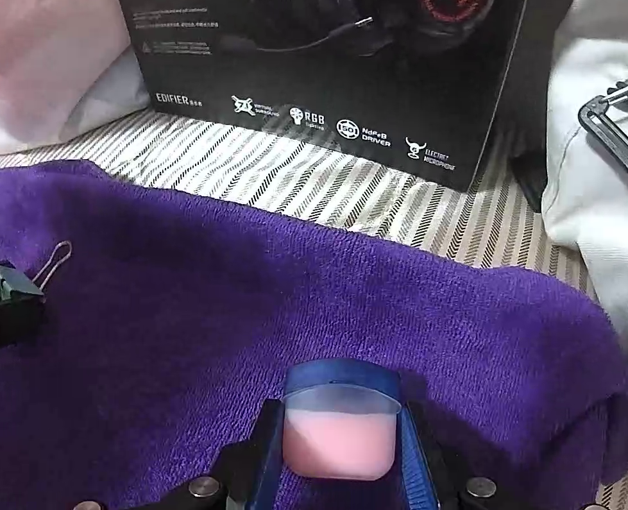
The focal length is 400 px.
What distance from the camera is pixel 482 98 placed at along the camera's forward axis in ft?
0.469

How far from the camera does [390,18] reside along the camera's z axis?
134 mm

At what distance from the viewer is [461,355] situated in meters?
0.113

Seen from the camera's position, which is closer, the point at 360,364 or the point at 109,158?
the point at 360,364

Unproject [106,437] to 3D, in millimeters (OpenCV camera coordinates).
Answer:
(-78, 63, 118)

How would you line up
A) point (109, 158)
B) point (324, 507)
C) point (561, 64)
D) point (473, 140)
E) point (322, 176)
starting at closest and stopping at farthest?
point (324, 507) → point (561, 64) → point (473, 140) → point (322, 176) → point (109, 158)

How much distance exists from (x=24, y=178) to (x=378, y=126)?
18.5cm

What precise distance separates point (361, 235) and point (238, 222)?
41 mm

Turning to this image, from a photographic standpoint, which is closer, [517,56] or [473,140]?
[517,56]

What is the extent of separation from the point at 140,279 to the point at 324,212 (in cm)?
8.7

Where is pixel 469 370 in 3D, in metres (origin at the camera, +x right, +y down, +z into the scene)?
(0.048, 0.035, 0.112)

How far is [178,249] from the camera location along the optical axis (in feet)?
0.473

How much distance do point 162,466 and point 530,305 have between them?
12.9 cm

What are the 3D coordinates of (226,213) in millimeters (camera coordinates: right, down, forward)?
(-30, -15, 133)

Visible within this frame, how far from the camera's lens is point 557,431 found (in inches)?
3.47

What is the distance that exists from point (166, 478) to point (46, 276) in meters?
0.118

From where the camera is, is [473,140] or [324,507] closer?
[324,507]

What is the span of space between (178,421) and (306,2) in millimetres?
171

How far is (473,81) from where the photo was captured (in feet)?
0.456

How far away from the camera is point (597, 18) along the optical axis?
0.098 metres

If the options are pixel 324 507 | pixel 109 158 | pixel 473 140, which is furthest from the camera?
pixel 109 158

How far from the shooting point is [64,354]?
0.457 ft

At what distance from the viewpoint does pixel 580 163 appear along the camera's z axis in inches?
4.82
